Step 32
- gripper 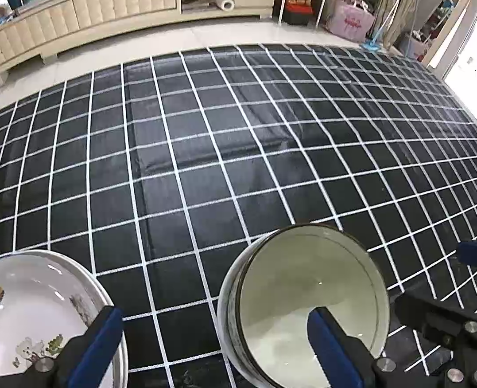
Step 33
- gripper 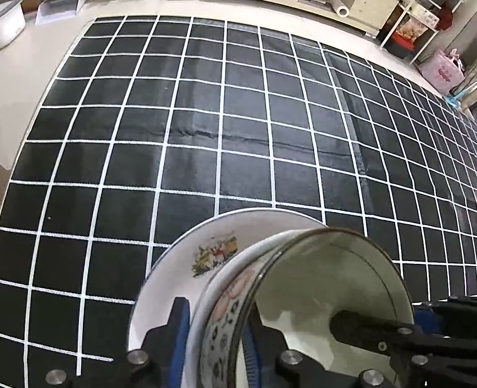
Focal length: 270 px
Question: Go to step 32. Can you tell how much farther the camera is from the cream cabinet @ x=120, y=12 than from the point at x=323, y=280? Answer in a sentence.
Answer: From the viewpoint, the cream cabinet @ x=120, y=12 is farther than the point at x=323, y=280 by approximately 37.9 inches.

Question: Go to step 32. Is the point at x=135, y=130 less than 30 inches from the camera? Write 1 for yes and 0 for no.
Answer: 1

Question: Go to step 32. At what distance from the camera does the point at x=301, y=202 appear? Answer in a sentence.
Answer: Seen from the camera, the point at x=301, y=202 lies at a depth of 11.3 inches.

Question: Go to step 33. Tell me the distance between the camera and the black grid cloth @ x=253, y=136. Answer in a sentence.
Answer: The black grid cloth @ x=253, y=136 is at a depth of 10.8 inches.

